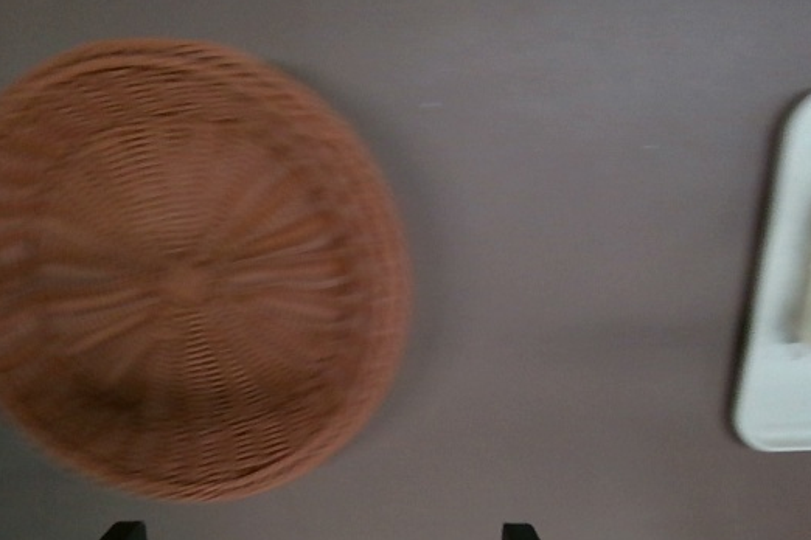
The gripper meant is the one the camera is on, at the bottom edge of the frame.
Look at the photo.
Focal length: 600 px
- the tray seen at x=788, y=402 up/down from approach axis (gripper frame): down by 4.4 centimetres
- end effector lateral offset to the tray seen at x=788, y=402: right by 33.1 centimetres
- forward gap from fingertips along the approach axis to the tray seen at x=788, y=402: 28.9 centimetres
